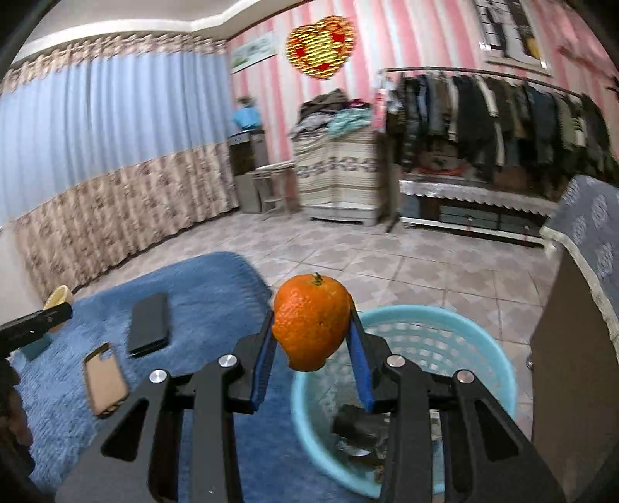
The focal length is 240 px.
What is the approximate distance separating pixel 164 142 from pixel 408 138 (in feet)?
8.089

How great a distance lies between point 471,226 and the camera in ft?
5.216

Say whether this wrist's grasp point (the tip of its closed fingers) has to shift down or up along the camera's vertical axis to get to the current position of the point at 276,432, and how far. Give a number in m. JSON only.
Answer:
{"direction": "down", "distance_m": 0.133}

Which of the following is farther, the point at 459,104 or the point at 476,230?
the point at 476,230

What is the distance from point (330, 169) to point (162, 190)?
186.8 cm

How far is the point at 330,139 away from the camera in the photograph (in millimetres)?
1824

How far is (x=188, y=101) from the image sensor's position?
84.96 inches

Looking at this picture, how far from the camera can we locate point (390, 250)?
1569 mm

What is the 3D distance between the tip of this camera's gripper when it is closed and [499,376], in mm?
255

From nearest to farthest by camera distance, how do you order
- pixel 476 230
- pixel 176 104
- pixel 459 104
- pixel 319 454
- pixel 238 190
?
pixel 319 454
pixel 459 104
pixel 476 230
pixel 176 104
pixel 238 190

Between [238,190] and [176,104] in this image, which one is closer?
[176,104]

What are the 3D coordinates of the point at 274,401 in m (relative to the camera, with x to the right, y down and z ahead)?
(-0.038, 0.156, 0.214)

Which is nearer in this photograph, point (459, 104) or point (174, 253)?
point (459, 104)

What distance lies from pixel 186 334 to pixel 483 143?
1.825 meters

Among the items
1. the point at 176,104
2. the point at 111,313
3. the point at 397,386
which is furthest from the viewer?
the point at 176,104

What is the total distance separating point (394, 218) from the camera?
205.3 cm

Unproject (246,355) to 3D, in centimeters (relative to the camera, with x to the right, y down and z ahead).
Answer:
(-2.3, 3.6, 7.8)

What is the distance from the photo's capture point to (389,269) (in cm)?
136.0

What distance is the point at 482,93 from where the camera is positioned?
3.388ft

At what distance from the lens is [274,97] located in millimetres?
2401

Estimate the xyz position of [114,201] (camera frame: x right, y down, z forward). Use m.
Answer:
(-1.998, -0.536, 1.768)

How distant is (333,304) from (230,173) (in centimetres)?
319.4

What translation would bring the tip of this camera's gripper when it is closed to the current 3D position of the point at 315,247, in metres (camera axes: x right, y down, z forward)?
(0.033, -0.080, 1.626)

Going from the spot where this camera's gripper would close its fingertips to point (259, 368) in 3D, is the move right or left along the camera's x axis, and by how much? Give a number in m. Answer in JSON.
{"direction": "left", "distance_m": 0.019}

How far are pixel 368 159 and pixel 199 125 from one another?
2.087 metres

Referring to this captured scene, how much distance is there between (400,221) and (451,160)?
76.1 centimetres

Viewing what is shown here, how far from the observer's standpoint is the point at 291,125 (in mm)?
2481
